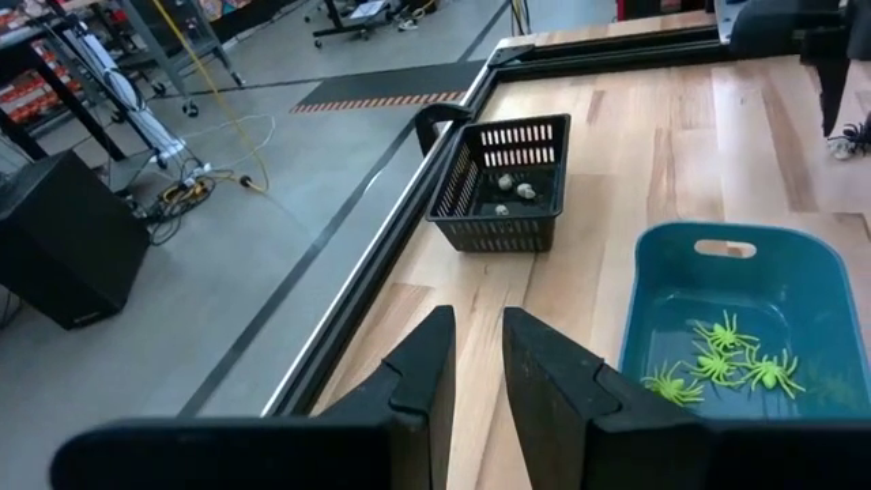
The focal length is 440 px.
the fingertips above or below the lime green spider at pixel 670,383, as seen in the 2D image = above
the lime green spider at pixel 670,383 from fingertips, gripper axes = 0.127 meters right, 0.109 meters down, 0.122 meters forward
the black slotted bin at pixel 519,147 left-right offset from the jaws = 0.072 meters right
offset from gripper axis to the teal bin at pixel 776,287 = 0.201 meters right, 0.061 meters down
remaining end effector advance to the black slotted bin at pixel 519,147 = 0.372 meters
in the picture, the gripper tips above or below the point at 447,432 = above
